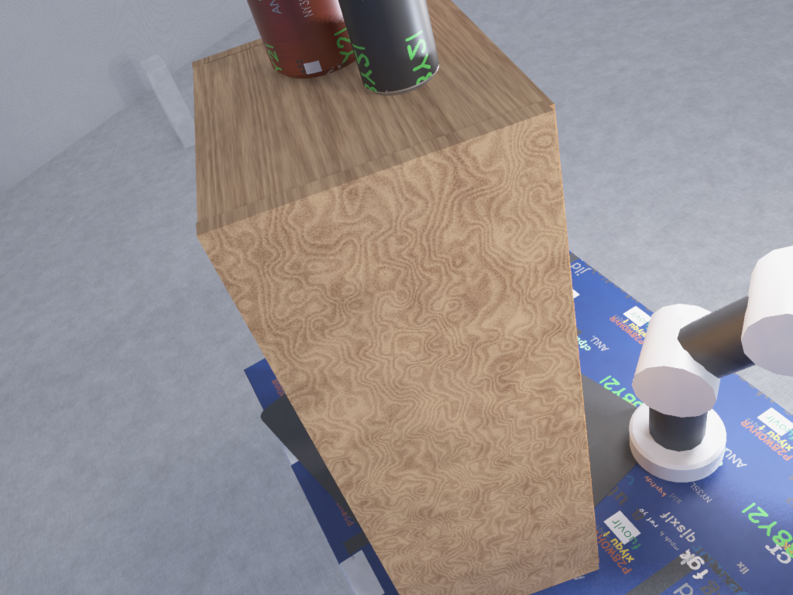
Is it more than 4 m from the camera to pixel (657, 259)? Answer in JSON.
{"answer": false}
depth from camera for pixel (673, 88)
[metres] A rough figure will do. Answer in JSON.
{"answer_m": 2.8}
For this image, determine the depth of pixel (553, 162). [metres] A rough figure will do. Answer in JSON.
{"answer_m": 0.4}
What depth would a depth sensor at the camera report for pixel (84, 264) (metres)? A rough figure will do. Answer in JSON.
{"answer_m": 2.9}
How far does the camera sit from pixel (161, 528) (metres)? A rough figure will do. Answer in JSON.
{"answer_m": 1.8}
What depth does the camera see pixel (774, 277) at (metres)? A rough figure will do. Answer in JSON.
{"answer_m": 0.6}
